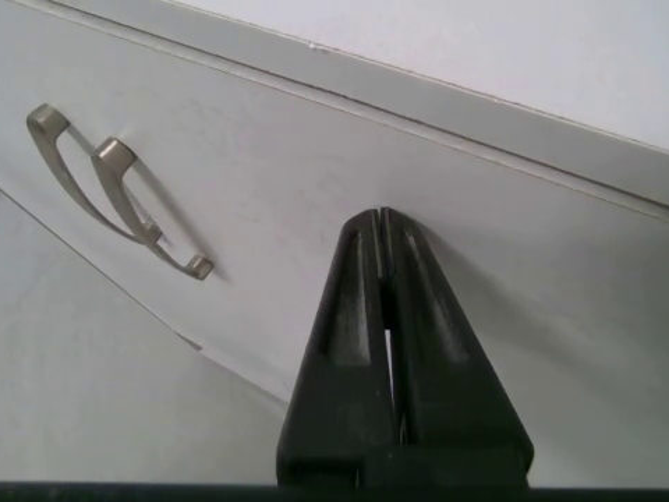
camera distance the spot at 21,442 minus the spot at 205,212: 0.719 m
